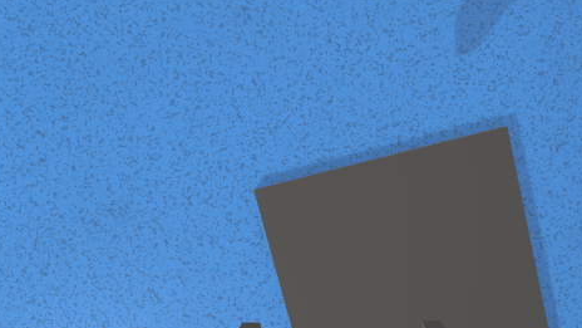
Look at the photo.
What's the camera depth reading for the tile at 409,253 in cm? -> 18.5 centimetres
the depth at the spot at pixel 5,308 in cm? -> 20.1 centimetres
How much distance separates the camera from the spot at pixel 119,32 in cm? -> 18.7 centimetres
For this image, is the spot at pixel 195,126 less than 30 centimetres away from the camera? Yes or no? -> yes
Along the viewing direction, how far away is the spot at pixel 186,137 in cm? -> 18.9 centimetres
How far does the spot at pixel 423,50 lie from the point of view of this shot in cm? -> 18.0 centimetres
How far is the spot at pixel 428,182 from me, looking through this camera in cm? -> 18.2 centimetres
